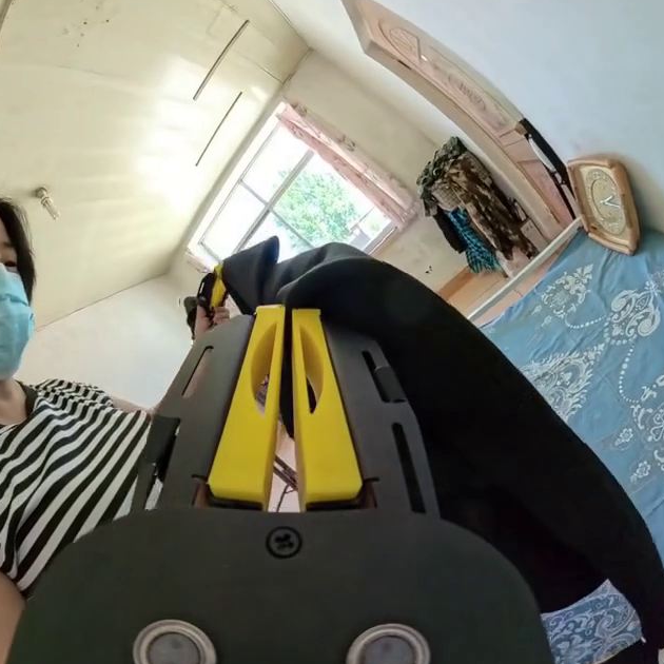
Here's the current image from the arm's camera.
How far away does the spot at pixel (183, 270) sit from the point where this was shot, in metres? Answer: Approximately 3.004 m.
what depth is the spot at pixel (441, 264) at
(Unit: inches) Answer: Close to 97.9 in.
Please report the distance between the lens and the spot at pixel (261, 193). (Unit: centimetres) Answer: Maybe 271.5 cm.
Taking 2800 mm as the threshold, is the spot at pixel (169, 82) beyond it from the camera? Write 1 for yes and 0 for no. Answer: 0
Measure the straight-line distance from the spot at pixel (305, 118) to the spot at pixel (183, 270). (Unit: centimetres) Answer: 205.5 cm or so.
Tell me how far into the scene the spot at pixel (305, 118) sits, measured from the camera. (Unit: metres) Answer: The depth is 2.164 m.
